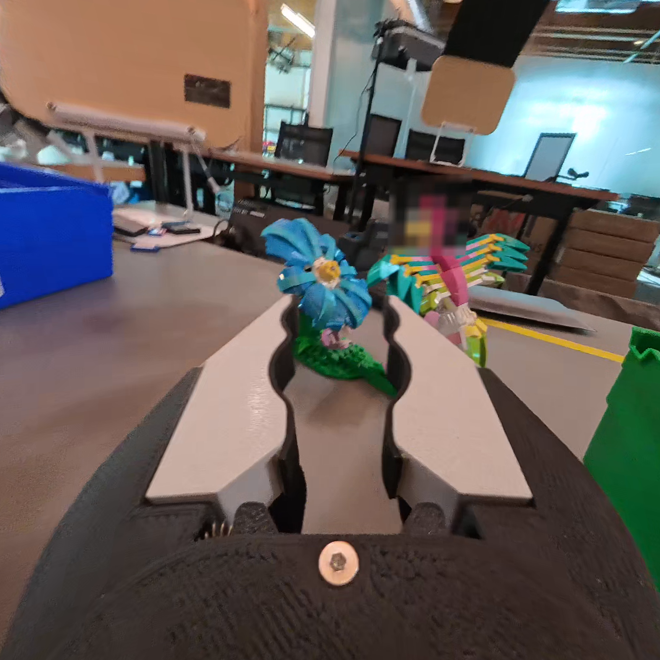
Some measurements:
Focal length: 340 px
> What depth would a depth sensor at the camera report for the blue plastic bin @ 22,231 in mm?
about 309 mm
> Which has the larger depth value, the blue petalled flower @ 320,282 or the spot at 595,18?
the spot at 595,18
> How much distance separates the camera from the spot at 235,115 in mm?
about 554 mm
